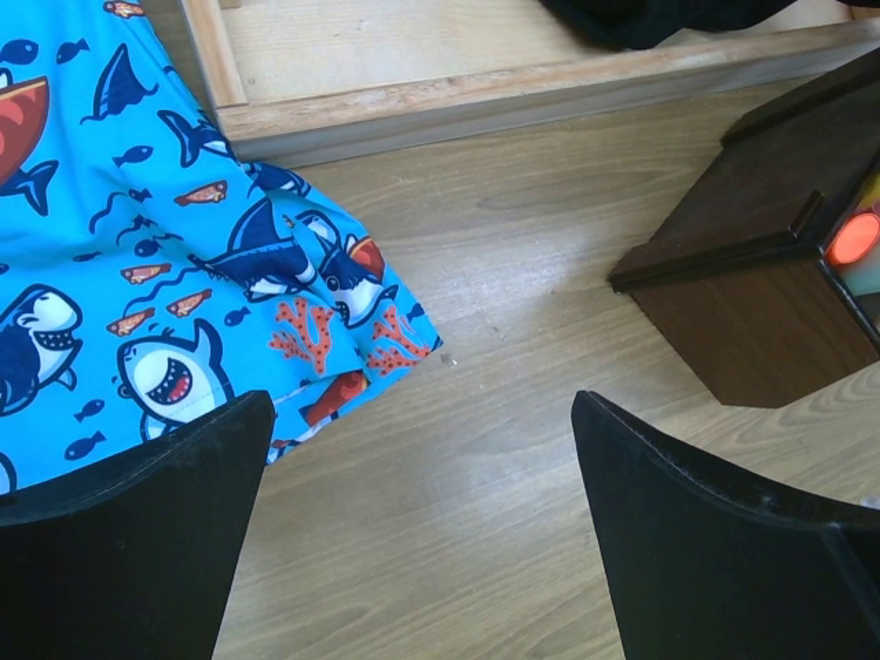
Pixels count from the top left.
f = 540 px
How far is it, along the gripper's heading, from the fingertips to the blue shark-print cloth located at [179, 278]? Answer in cm. A rough figure will do. Tell me briefly.
Answer: 13 cm or so.
How far to go forward till I'm level with the orange cap? Answer in cm. A rough figure will do. Tell me briefly.
Answer: Looks like 12 cm.
The blue shark-print cloth right of the gripper? Reply YES or NO.
Answer: NO.
To get my fingers lined up with the orange cap, which way and how far do I move sideways? Answer in cm. A rough figure will do. Tell me briefly.
Answer: 20 cm right or so.
